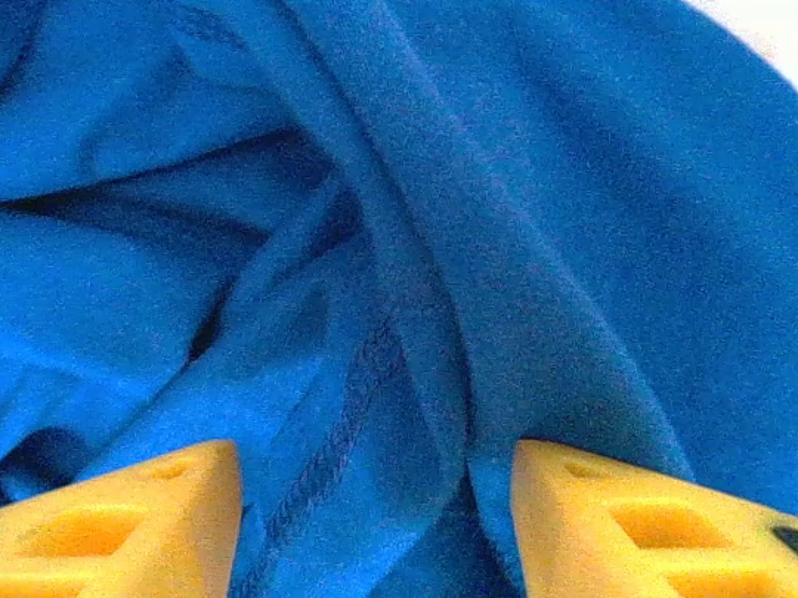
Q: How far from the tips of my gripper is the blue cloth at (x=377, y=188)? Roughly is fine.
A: about 4 cm
